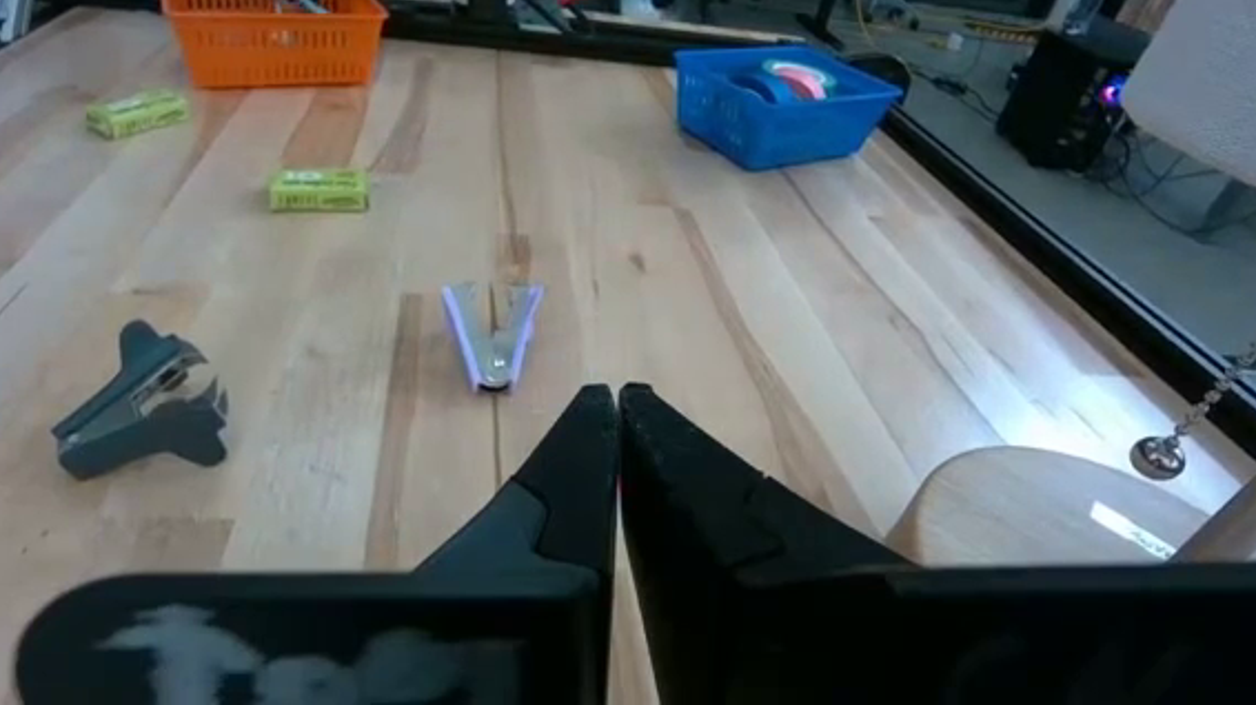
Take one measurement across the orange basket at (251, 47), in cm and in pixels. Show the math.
Physical span ≈ 13.9 cm
Opposite edges: (176, 31), (380, 31)
Span in the image = 380 − 176 = 204 px
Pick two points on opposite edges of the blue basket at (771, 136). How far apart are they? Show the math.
Physical span ≈ 15.9 cm
Opposite edges: (677, 108), (888, 108)
Span in the image = 888 − 677 = 211 px
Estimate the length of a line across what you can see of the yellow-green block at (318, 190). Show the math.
Physical span ≈ 5.2 cm
Opposite edges: (269, 190), (367, 190)
Span in the image = 367 − 269 = 98 px
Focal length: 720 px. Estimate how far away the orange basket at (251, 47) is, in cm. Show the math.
Depth = focal length × physical span ÷ span in the image = 720 × 13.9 ÷ 204 = 49.1 cm
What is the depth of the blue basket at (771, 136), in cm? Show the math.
Depth = focal length × physical span ÷ span in the image = 720 × 15.9 ÷ 211 = 54.3 cm
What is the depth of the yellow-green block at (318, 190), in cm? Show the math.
Depth = focal length × physical span ÷ span in the image = 720 × 5.2 ÷ 98 = 38.2 cm
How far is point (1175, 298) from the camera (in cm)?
220.0
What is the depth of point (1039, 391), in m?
0.357
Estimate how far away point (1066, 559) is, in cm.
23.1
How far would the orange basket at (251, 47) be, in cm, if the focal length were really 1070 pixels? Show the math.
Depth = focal length × physical span ÷ span in the image = 1070 × 13.9 ÷ 204 = 72.9 cm
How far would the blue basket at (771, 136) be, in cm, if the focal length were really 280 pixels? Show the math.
Depth = focal length × physical span ÷ span in the image = 280 × 15.9 ÷ 211 = 21.1 cm
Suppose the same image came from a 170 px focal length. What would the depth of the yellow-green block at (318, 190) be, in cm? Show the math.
Depth = focal length × physical span ÷ span in the image = 170 × 5.2 ÷ 98 = 9.0 cm
